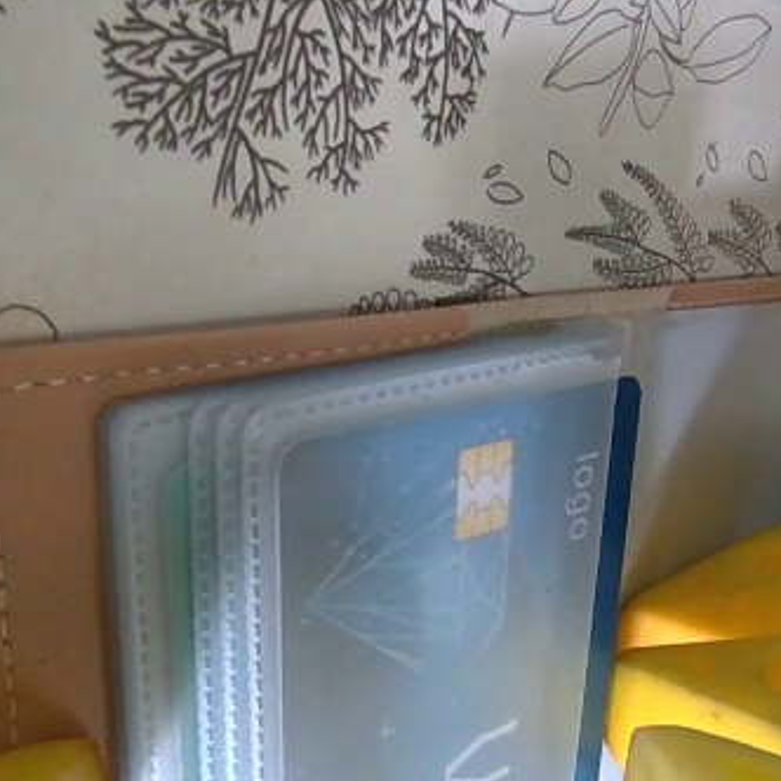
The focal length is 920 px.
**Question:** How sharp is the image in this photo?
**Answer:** The image is slightly soft and grainy, though the main shapes are still easy to make out.

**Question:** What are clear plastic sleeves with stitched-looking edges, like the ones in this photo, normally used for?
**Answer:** Holding and protecting cards

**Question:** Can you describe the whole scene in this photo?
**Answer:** An open brown wallet or card holder with clear plastic sleeves lies on a pale surface printed with dark plant drawings. A blue card with a gold-coloured chip sits in the top sleeve. Yellow gripper fingers reach in from the lower corners.

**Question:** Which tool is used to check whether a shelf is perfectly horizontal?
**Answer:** A spirit level

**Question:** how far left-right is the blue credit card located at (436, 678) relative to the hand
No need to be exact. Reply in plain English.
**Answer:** About 9mm right.

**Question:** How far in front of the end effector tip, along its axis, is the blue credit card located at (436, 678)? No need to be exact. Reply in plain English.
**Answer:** 17mm.

